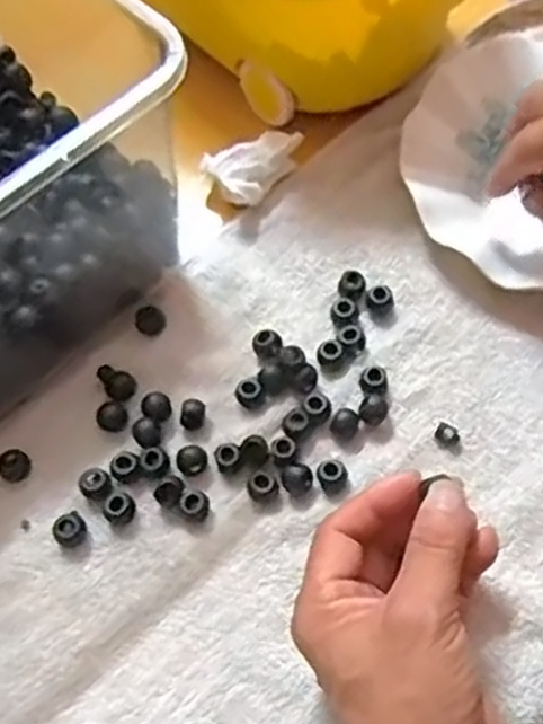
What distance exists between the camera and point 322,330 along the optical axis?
45.5 cm

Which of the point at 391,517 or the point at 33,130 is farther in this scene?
the point at 33,130

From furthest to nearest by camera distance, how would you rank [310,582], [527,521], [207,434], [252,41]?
[252,41], [207,434], [527,521], [310,582]

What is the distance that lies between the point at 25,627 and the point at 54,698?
37mm

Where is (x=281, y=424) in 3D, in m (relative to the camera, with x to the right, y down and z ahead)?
(0.005, 0.032, 0.422)

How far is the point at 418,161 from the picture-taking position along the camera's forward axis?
48.7 centimetres

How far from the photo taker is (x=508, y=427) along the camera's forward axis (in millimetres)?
415

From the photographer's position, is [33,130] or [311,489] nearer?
[311,489]

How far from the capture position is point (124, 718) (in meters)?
0.36

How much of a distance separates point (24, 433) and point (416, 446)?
20.2 cm

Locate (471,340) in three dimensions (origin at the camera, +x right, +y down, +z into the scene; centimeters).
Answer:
(10.9, -1.2, 44.4)

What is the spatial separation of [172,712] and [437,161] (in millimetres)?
334

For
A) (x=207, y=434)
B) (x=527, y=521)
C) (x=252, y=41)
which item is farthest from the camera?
(x=252, y=41)

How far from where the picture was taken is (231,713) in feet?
1.16

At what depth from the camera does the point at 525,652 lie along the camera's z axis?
355 mm

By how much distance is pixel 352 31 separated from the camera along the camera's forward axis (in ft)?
1.52

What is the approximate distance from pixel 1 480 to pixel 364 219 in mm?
248

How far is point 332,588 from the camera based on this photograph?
0.33 metres

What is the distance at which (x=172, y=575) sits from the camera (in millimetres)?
391

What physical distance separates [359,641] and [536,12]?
44.7 cm

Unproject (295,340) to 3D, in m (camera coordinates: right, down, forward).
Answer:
(0.014, -0.011, 0.453)

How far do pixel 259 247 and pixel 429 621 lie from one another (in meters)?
0.26
